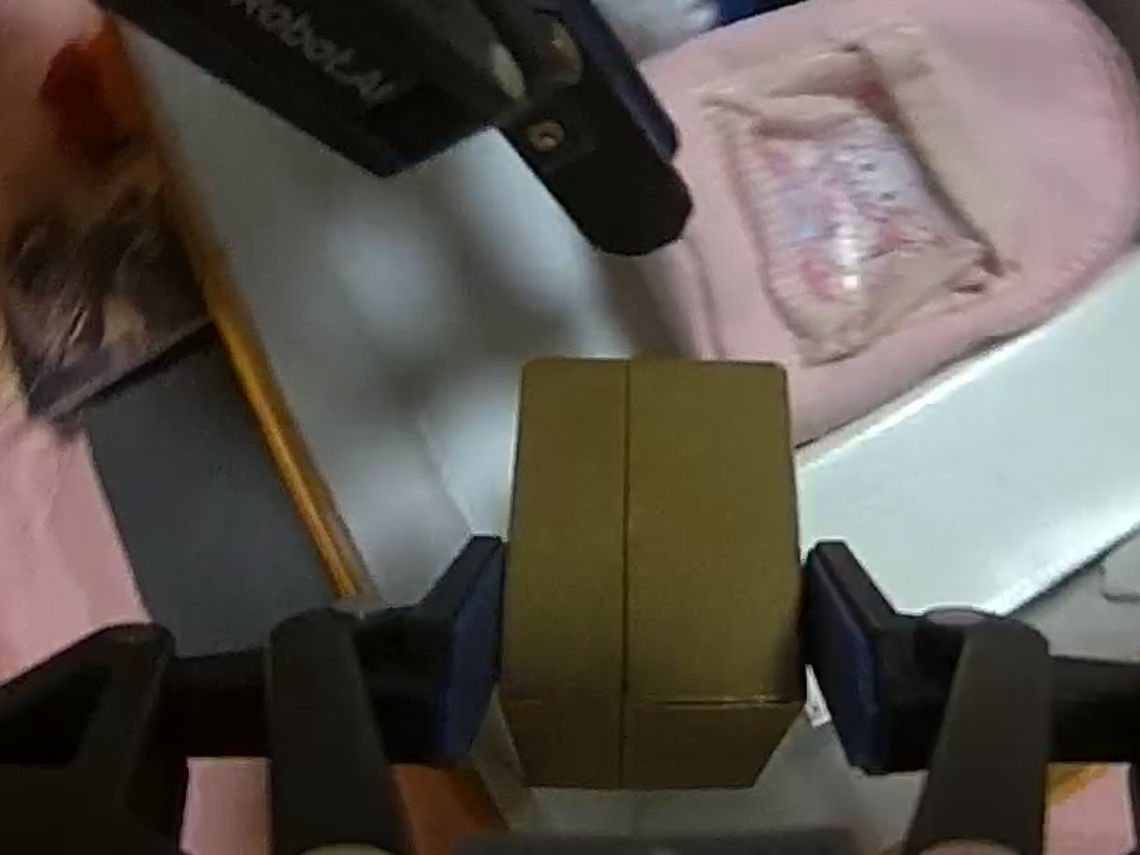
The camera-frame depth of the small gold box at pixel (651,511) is 5.0 in.
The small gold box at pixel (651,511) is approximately 1.4 in in width.
